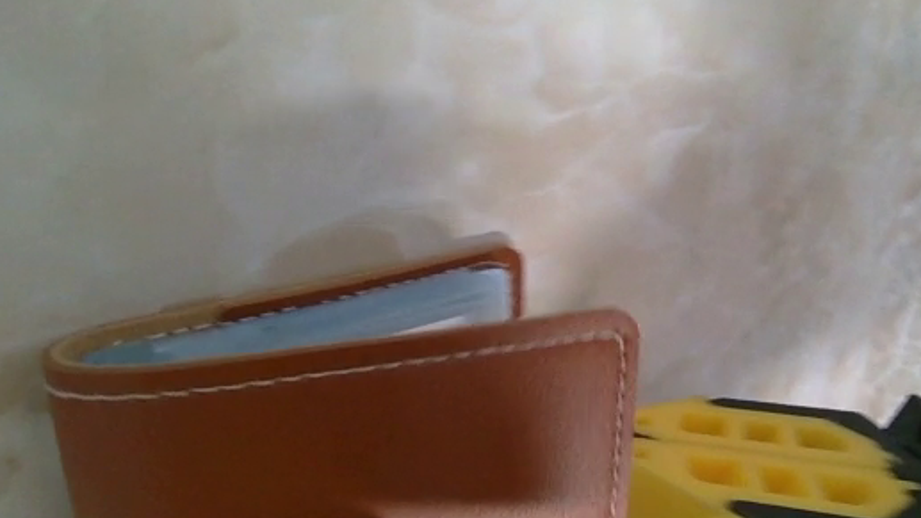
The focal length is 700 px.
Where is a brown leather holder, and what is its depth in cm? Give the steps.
Location: (472, 444)
Opposite edges: (70, 492), (626, 492)
Size in pixels = 626 − 70 = 556 px
Actual size ≈ 7.2 cm
Depth = focal length × actual size / size in pixels = 700 × 7.2 / 556 = 9.1 cm
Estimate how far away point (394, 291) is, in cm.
11.6
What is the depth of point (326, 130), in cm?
10.3
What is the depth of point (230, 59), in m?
0.090
